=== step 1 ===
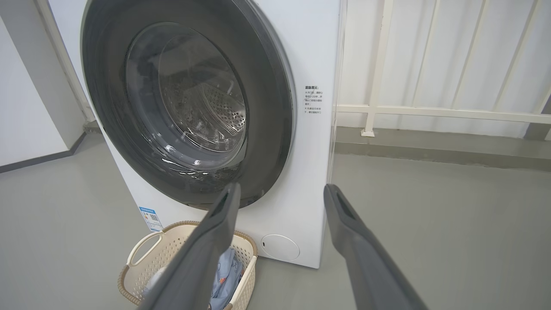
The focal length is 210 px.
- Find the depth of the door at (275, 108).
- 31.8 centimetres.
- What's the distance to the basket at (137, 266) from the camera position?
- 48.3 centimetres.
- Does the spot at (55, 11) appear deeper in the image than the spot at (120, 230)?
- No.
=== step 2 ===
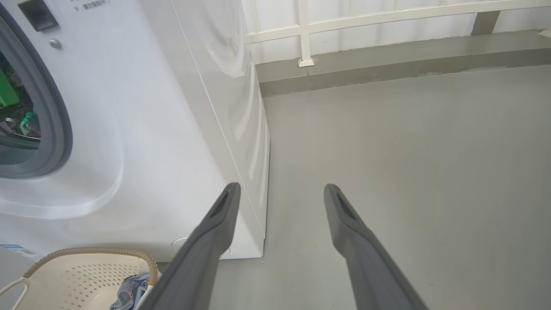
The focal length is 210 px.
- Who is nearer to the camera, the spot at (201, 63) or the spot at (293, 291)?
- The spot at (201, 63).
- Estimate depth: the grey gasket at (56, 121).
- 21.3 centimetres.
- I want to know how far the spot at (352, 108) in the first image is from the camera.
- 104.6 centimetres.
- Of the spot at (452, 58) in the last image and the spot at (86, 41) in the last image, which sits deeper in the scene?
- The spot at (452, 58) in the last image.
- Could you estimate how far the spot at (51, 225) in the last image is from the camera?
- 33.9 centimetres.
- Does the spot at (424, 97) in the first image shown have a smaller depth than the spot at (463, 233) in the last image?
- No.
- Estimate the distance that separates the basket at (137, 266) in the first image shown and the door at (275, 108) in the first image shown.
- 48.9 centimetres.
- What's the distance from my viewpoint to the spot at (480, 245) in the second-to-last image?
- 59.6 centimetres.
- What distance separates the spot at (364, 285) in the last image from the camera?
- 6.3 centimetres.
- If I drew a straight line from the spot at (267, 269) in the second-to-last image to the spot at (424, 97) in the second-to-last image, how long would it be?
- 102.4 centimetres.
